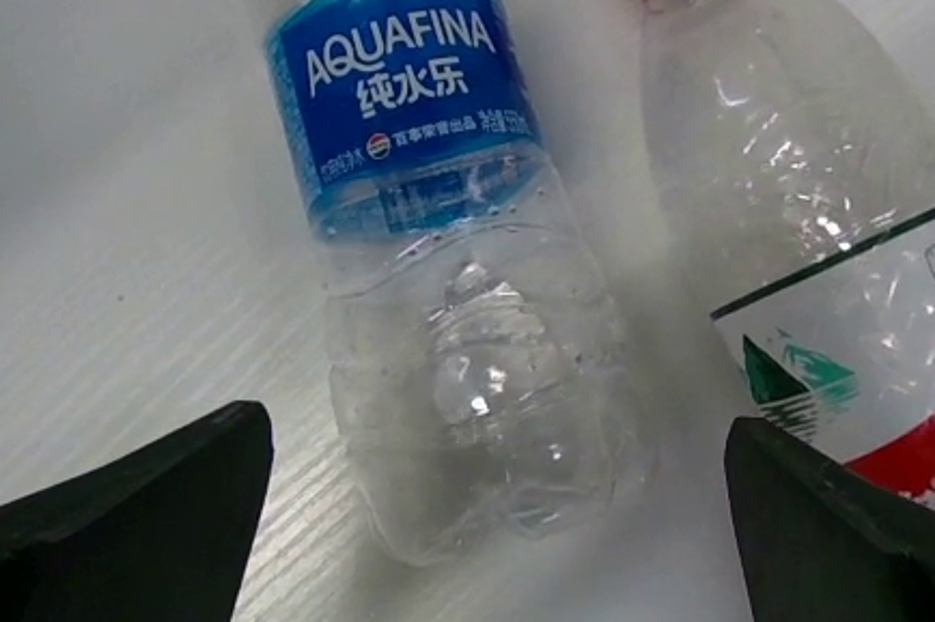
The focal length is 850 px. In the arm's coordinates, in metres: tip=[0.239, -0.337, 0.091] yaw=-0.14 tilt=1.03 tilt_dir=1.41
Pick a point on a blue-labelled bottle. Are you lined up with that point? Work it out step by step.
Blue-labelled bottle: pixel (481, 397)
Where the gripper would land if lowered vertically: (493, 440)
Gap right in the picture: about -0.003 m
Gap up in the picture: about 0.010 m
Picture right, in the arm's axes = (cos(yaw), sin(yaw)) = (cos(-0.14), sin(-0.14)) = (0.990, -0.140)
Picture up, in the arm's axes = (-sin(yaw), cos(yaw)) = (0.140, 0.990)
Move = gap right * picture right + gap up * picture up = -0.003 * (0.990, -0.140) + 0.010 * (0.140, 0.990) = (-0.002, 0.010) m
Target = tip + move = (0.239, -0.337) + (-0.002, 0.010) = (0.237, -0.327) m
Length of the move = sqrt((-0.002)^2 + 0.010^2) = 0.010 m
Lined up (within 0.02 m)? 0.010 < 0.02, so yes
